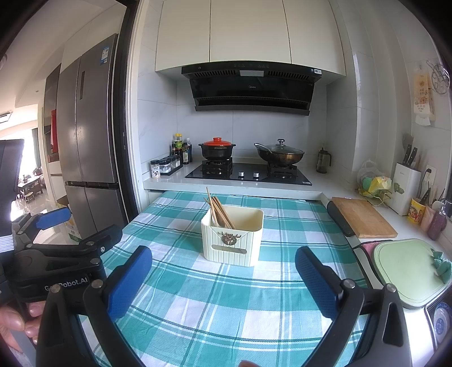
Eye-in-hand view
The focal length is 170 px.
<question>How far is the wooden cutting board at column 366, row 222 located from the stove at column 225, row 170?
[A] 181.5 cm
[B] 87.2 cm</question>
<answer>[B]</answer>
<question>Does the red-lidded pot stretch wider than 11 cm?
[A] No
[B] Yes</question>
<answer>[B]</answer>
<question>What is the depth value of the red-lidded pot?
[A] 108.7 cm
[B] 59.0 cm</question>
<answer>[A]</answer>
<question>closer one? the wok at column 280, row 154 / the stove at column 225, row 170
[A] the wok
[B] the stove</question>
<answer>[A]</answer>
